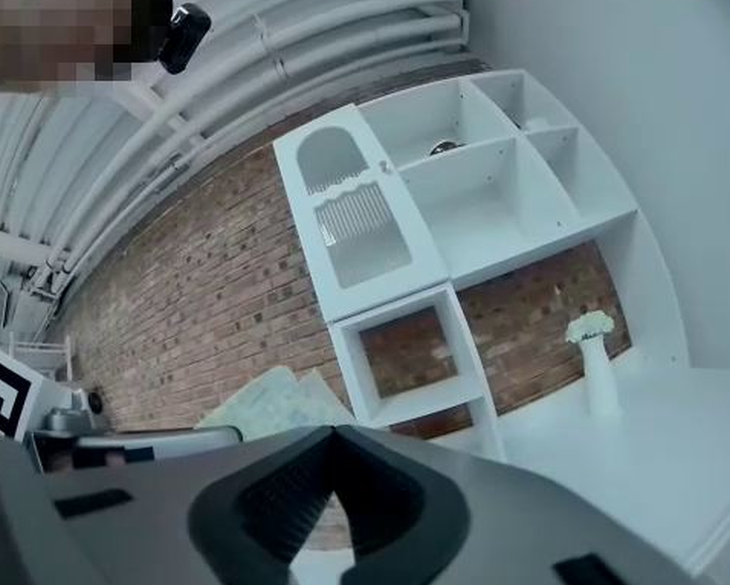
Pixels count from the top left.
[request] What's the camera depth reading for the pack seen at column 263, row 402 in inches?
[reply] From where the picture was taken, the pack seen at column 263, row 402 is about 5.5 inches away.
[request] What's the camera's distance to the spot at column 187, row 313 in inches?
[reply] Looking through the camera, the spot at column 187, row 313 is about 38.4 inches away.
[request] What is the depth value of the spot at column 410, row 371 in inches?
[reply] The z-distance from the camera to the spot at column 410, row 371 is 30.5 inches.
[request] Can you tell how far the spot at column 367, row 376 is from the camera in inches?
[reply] In camera coordinates, the spot at column 367, row 376 has a depth of 23.5 inches.
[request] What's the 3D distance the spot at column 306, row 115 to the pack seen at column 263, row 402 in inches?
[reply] A straight line from the spot at column 306, row 115 to the pack seen at column 263, row 402 would be 59.5 inches long.
